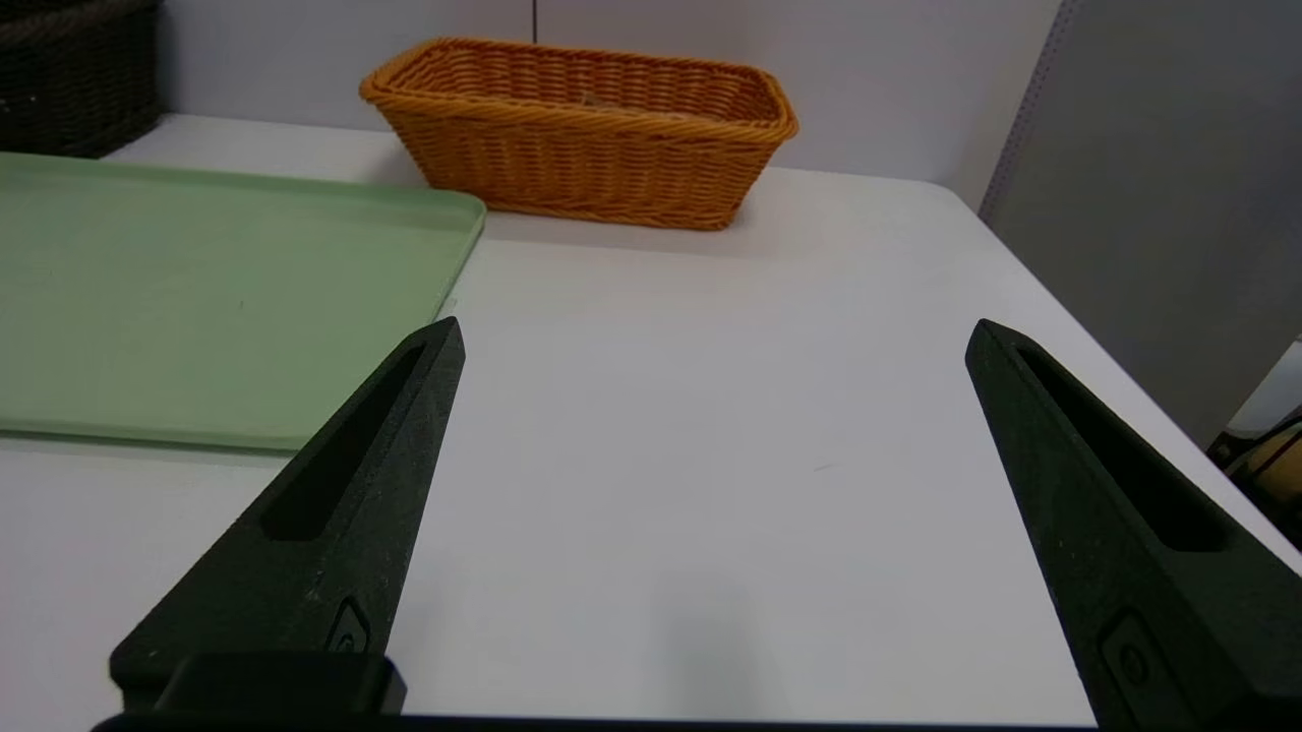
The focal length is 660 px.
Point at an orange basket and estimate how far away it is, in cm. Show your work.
Position in the image: (581, 136)
Edge pixels: (382, 114), (774, 152)
Size in the image = sqrt((774 - 382)^2 + (152 - 114)^2) = 394 px
Real size: about 25.9 cm
Distance = focal length * real size / size in the image = 660 * 25.9 / 394 = 43.4 cm
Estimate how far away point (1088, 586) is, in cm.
8.2
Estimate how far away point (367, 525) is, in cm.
8.0
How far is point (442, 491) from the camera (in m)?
0.266
